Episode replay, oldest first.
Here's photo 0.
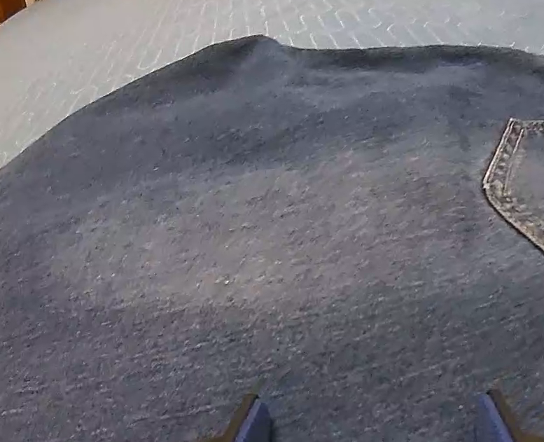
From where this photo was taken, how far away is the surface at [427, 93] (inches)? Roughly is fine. Approx. 9 inches.
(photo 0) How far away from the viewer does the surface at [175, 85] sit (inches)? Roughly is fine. Approx. 10 inches.
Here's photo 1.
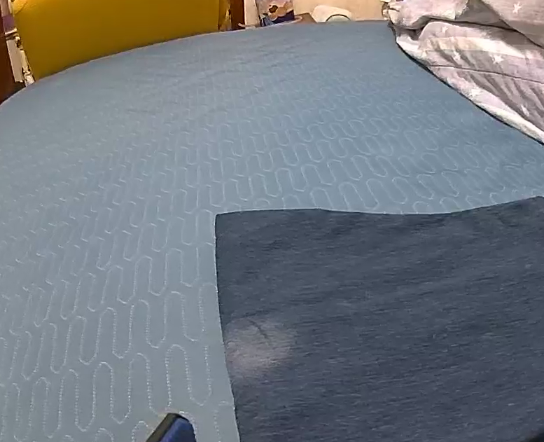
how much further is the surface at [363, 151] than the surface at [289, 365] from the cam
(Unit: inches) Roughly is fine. Approx. 13 inches.
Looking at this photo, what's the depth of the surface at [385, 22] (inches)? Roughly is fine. Approx. 63 inches.
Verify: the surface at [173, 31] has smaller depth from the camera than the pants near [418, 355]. No.
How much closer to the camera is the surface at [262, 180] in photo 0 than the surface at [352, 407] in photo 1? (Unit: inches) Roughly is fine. 2 inches.
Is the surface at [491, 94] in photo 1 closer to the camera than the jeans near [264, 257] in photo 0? No.
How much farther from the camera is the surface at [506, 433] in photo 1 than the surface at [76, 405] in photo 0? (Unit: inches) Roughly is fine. 3 inches.
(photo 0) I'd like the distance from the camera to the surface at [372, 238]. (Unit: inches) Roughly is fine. Approx. 6 inches.
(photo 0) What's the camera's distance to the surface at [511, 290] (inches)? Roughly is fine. Approx. 5 inches.
